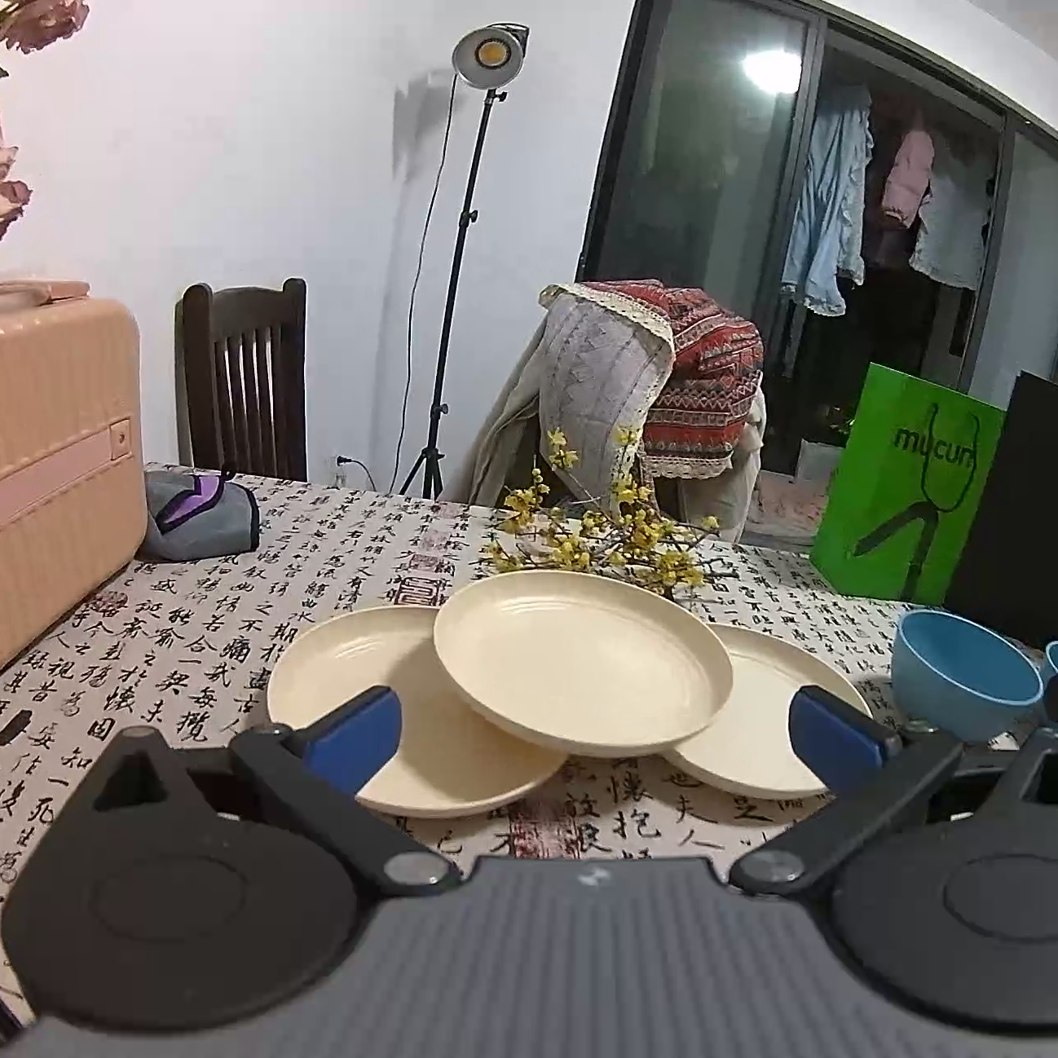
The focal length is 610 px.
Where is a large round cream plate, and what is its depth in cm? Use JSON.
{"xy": [577, 662], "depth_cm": 42.3}
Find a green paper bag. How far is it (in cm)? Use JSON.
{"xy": [912, 471], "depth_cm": 64.6}
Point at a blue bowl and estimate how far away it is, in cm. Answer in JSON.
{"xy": [971, 666], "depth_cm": 50.3}
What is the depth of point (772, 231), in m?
1.908
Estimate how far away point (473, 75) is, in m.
1.248
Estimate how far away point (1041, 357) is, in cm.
216.1
